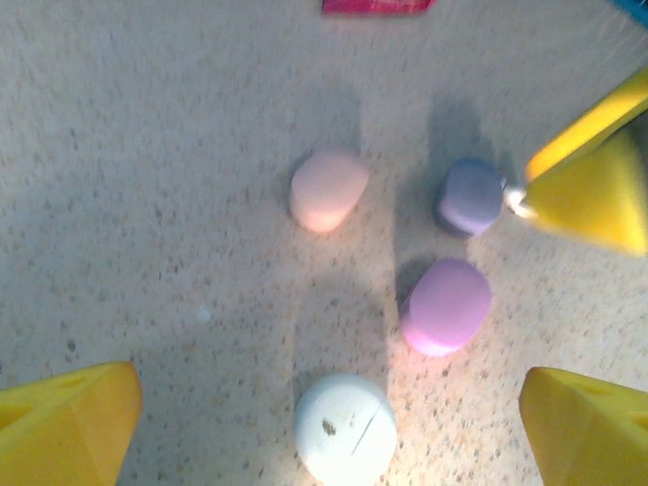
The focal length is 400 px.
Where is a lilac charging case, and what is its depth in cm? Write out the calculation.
Pixel: (447, 308)
Edges: (415, 288), (476, 329)
Span in pixels = sqrt((476 - 415)**2 + (329 - 288)**2) = 73 px
True span ~ 3.9 cm
Distance from the camera = focal length * true span / span in pixels = 400 * 3.9 / 73 = 21.4 cm
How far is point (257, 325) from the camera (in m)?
0.215
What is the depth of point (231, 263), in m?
0.230
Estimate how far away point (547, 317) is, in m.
0.254
